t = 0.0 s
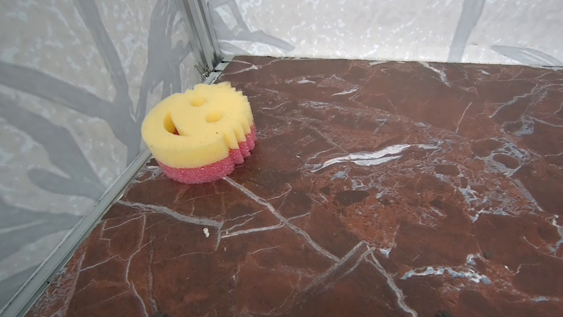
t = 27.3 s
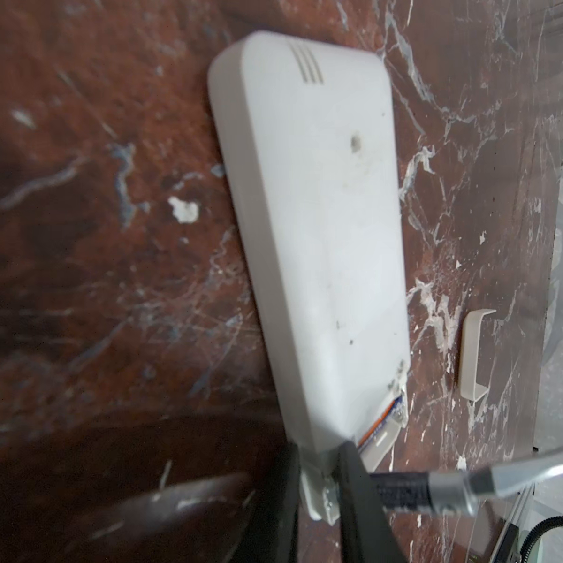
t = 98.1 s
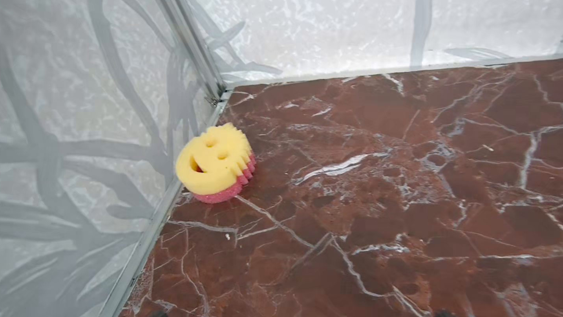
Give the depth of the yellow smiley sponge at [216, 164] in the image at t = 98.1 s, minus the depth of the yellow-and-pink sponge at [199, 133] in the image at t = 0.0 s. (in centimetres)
10.8 cm

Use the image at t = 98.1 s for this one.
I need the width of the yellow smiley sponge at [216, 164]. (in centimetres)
9.8 cm

